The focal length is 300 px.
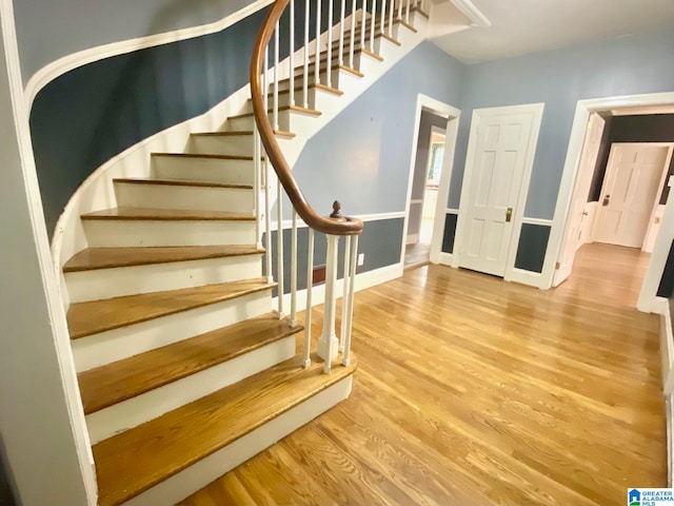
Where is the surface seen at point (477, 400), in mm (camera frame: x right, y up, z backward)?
(812, -848, -1740)

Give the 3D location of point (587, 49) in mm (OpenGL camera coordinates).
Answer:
(2545, 2074, -3066)

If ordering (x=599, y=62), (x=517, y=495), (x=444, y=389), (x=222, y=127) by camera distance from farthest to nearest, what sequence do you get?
1. (x=599, y=62)
2. (x=222, y=127)
3. (x=444, y=389)
4. (x=517, y=495)

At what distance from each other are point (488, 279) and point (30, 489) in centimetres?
408

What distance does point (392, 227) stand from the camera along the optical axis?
3.49 meters

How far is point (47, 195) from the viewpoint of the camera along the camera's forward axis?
1325 mm

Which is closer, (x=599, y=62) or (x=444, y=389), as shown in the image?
(x=444, y=389)

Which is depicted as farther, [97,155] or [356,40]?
[356,40]

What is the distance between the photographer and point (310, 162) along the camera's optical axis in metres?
2.53

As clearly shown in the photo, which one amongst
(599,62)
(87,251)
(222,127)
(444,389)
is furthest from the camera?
(599,62)

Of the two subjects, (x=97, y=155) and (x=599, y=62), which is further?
(x=599, y=62)

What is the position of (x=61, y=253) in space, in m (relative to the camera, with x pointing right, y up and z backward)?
(-1.19, 0.00, -1.30)

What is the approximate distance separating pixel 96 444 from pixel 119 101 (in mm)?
1856

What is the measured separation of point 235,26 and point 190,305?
229cm

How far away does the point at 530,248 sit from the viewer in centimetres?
363

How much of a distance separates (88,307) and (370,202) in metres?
2.48

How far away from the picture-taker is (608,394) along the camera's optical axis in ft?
6.03

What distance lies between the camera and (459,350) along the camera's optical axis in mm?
2232

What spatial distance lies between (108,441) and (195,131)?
2.07 meters

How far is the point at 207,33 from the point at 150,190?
4.43 feet

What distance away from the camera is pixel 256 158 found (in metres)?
1.56

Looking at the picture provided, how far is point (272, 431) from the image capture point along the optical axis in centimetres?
135

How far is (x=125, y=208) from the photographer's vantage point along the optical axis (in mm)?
1853
